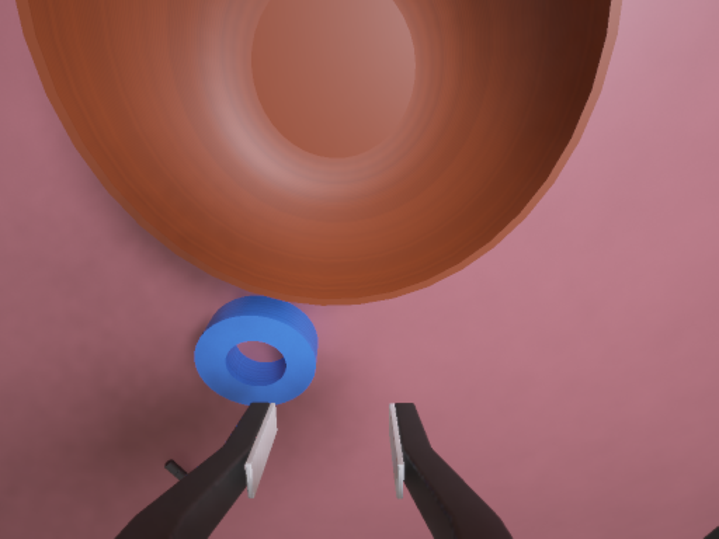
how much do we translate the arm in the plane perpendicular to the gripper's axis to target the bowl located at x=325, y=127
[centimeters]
Move the gripper 0.5 cm left and 10.6 cm up.

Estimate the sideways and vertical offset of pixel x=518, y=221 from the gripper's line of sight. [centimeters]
Adjust 6.5 cm right and 7.0 cm up.

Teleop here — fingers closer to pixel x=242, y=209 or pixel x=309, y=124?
Closer one's pixel x=242, y=209.

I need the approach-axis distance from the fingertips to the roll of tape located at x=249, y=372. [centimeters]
That'd be 6.8 cm.

